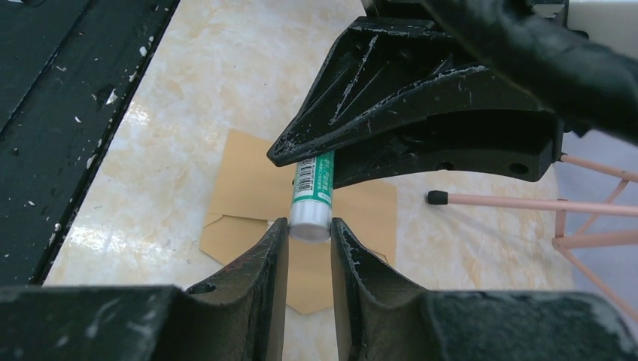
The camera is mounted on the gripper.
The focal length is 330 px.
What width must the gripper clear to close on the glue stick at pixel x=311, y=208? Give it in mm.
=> approximately 18 millimetres
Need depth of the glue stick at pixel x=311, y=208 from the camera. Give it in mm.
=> approximately 144 millimetres
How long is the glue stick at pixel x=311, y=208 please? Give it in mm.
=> approximately 40 millimetres
